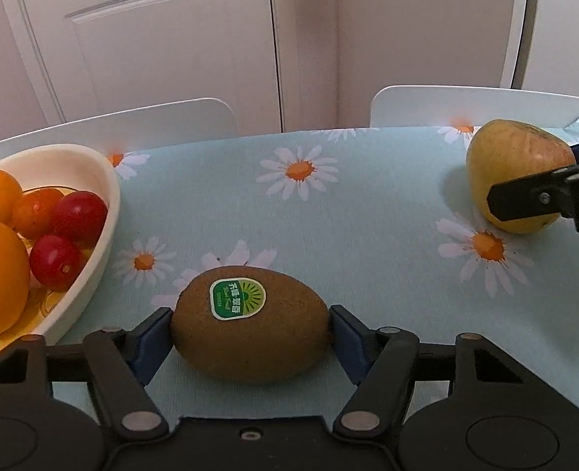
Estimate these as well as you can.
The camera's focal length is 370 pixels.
**Question:** Find the depth of pixel column 396, row 45. Measure in inches.
**Answer:** 24

**Question:** If I'm looking through this camera, how far away is pixel column 537, row 129 in inches?
**Answer:** 7

**Question:** What is the distance between the camera and pixel column 133, row 74 in inches?
**Answer:** 40

**Question:** From the camera, how far is pixel column 439, row 467 in inches?
**Answer:** 2

